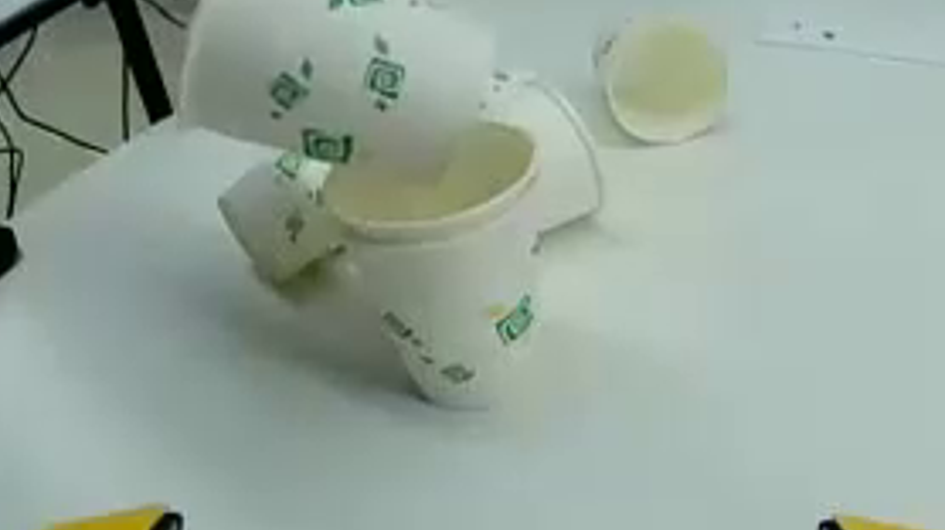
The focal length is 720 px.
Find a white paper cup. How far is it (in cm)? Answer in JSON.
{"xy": [661, 69], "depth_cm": 40.5}
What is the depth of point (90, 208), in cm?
47.8
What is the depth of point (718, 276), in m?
0.307
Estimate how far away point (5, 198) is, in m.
2.399
